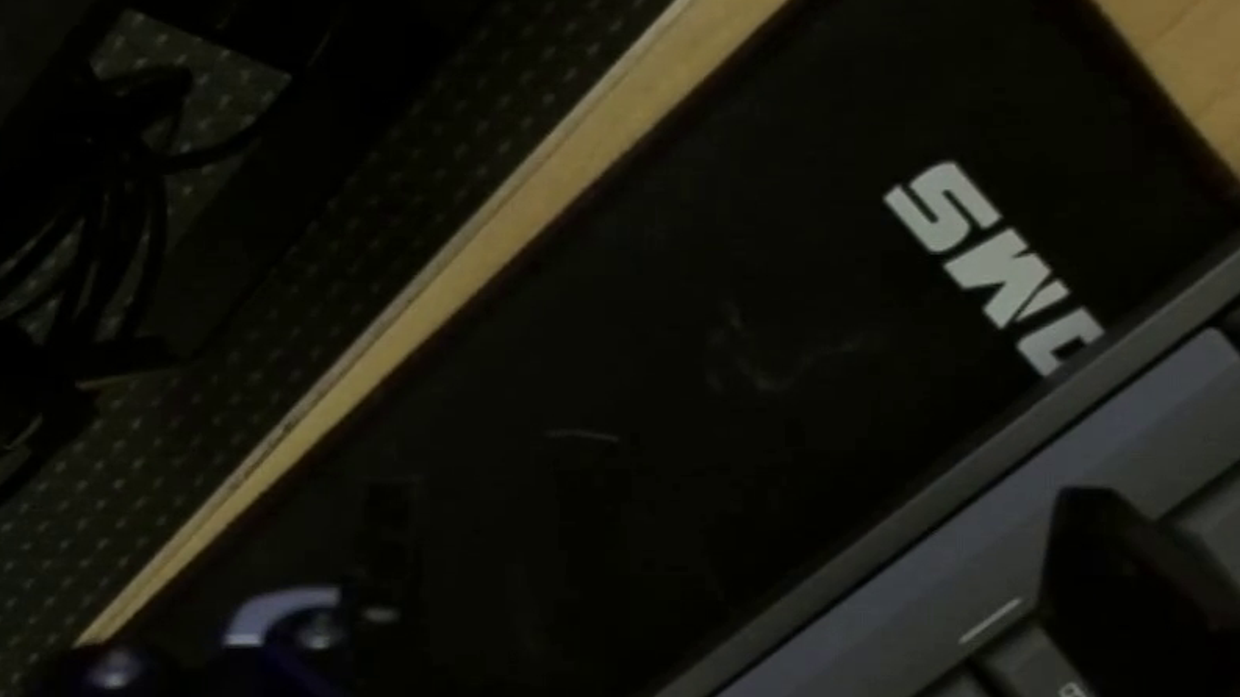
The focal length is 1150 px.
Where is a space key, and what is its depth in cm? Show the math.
Pixel: (945, 574)
Edge pixels: (939, 530), (1010, 625)
Apparent size = √((1010 - 939)² + (625 - 530)²) = 119 px
Actual size ≈ 2.0 cm
Distance from the camera = focal length × actual size / apparent size = 1150 × 2.0 / 119 = 19.3 cm
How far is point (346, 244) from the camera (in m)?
1.021
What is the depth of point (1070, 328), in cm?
21.5
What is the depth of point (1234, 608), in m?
0.127
